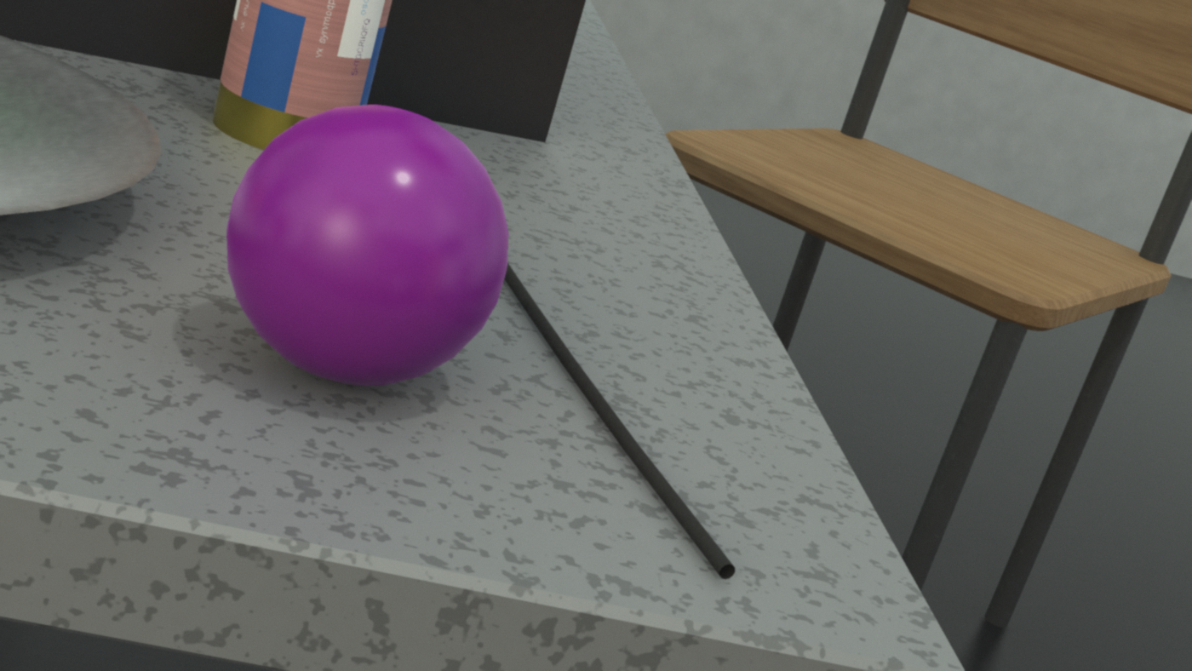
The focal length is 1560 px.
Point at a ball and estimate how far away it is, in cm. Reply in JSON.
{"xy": [367, 244], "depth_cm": 34.1}
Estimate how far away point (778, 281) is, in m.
2.926
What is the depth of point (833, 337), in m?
2.693
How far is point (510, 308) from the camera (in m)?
0.464
